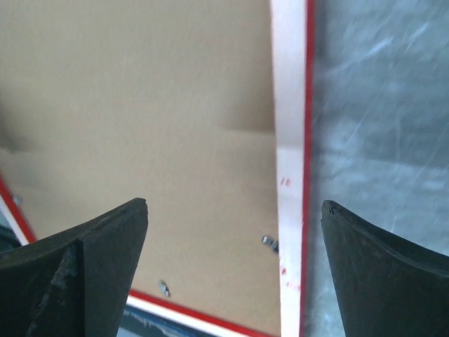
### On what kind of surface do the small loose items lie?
A flat tan surface

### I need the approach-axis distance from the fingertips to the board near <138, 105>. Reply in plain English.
Looking down the gripper's axis, the fingertips are behind the board near <138, 105> by 0.087 m.

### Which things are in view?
Two gripper fingers, small dark metallic pieces, white strips with red edges, a tan panel, a grey surface

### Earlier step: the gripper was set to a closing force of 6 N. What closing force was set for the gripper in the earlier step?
The closing force was set to 6 N.

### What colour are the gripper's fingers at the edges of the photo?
The gripper's fingers are black.

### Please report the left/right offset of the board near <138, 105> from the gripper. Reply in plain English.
Relative to the jaws, the side-to-side position of the board near <138, 105> is 0.068 m to the left.

